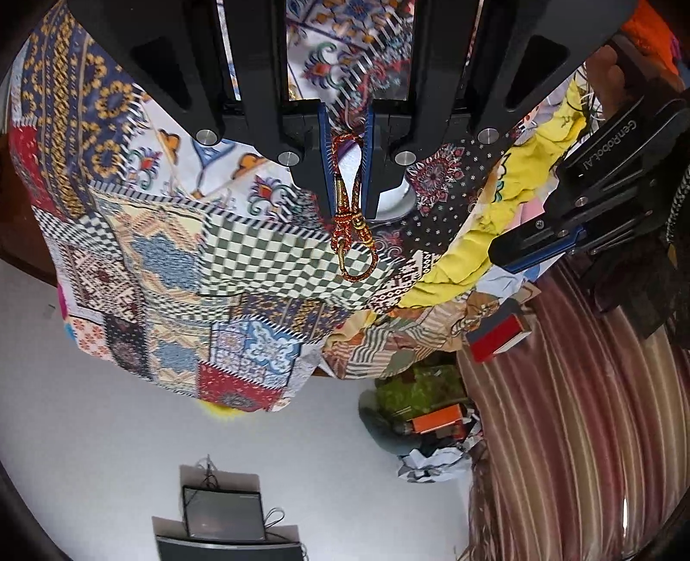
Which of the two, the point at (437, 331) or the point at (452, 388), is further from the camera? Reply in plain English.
The point at (452, 388).

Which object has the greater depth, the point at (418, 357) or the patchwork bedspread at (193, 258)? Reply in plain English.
The farther one is the point at (418, 357).

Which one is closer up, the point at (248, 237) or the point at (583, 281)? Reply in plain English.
I'd say the point at (248, 237).

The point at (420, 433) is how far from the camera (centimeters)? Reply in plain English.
It's 129.2 centimetres away.

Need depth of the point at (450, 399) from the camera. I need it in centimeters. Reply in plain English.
Looks like 142.0 centimetres.

